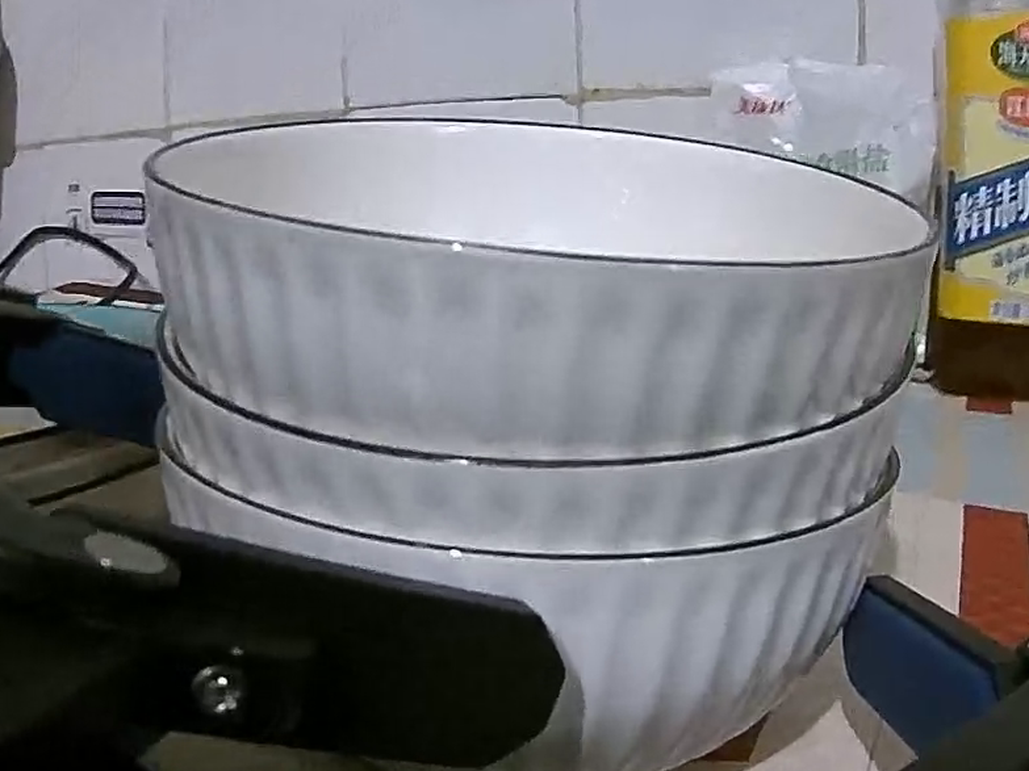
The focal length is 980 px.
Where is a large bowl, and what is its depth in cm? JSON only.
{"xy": [506, 290], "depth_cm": 8.9}
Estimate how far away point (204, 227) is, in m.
0.098
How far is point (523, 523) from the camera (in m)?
0.097
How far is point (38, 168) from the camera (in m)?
0.710
